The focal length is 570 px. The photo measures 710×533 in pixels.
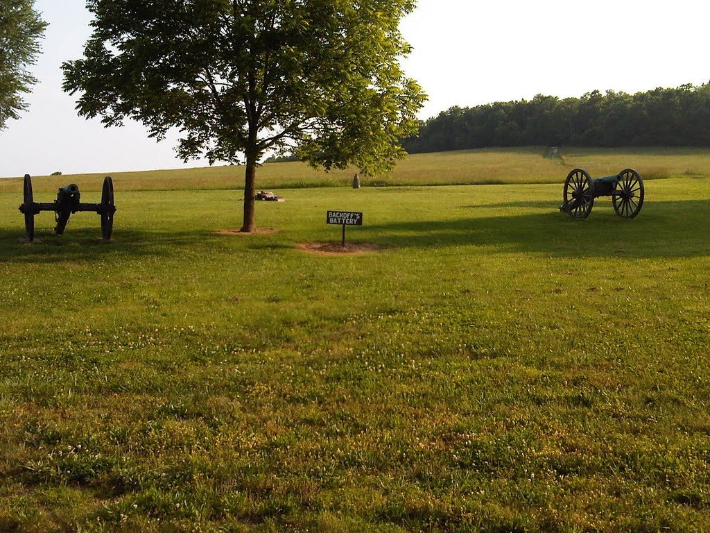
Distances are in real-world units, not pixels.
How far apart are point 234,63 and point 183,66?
1667 millimetres

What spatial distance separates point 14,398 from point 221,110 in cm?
1544

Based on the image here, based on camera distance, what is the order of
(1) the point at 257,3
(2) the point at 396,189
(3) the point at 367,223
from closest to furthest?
(1) the point at 257,3
(3) the point at 367,223
(2) the point at 396,189

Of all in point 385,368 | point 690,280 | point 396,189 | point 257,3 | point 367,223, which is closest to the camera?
point 385,368

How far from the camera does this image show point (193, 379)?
7.03m

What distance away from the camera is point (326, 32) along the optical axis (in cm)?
1845

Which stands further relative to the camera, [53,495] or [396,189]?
[396,189]

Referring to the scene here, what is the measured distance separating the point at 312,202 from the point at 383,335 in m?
27.2

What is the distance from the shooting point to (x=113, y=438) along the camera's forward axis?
544 cm

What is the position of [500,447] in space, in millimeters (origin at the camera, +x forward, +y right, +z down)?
(5211, 1334, 1651)

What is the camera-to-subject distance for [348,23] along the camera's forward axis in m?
18.9

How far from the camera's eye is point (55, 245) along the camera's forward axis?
59.3ft

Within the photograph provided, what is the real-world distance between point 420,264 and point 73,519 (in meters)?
12.4

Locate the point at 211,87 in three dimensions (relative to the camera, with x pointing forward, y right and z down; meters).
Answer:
(20.53, -5.18, -6.43)

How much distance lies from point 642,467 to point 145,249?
52.0ft

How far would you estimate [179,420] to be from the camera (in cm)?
585

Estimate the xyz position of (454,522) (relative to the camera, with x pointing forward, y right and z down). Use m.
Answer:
(4.16, 0.73, 1.87)

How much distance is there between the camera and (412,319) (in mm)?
9883

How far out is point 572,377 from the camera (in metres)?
6.96

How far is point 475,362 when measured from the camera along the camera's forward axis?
7539 mm

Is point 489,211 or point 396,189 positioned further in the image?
point 396,189

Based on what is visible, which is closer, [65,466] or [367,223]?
[65,466]

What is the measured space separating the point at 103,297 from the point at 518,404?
882 cm
